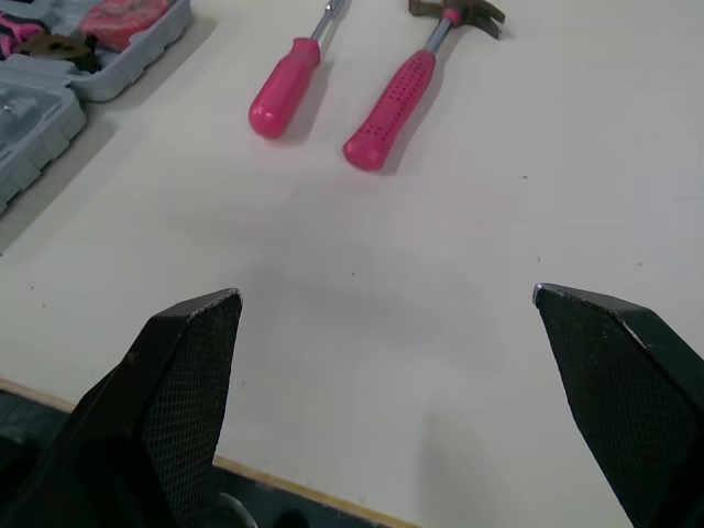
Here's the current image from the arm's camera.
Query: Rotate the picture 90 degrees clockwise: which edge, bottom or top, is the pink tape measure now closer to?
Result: top
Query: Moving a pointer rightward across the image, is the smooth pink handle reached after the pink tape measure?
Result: yes
